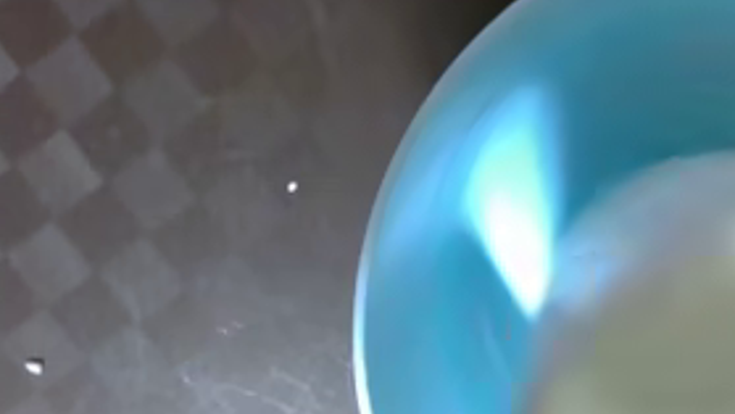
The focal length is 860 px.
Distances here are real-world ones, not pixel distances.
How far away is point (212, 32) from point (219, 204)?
1.27 inches

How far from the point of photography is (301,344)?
6.84 inches

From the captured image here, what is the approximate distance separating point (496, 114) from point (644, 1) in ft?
0.10

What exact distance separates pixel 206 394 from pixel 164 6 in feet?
0.25

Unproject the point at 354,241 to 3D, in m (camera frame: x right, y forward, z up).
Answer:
(-0.002, 0.169, -0.007)

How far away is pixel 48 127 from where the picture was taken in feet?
0.57

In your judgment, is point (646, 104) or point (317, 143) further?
point (317, 143)

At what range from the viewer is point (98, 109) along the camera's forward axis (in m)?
0.17

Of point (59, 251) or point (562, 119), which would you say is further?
point (59, 251)

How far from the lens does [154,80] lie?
0.555ft

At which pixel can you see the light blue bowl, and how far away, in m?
(723,40), 0.134 m

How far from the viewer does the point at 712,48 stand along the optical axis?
13.5cm

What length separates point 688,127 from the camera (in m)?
0.14

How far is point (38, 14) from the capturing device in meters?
0.17

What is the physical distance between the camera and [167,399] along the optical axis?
0.18 metres

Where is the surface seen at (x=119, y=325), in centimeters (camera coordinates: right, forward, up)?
(-4.8, 17.7, -2.3)

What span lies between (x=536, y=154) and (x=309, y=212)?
0.05 meters

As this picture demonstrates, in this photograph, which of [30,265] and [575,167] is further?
[30,265]
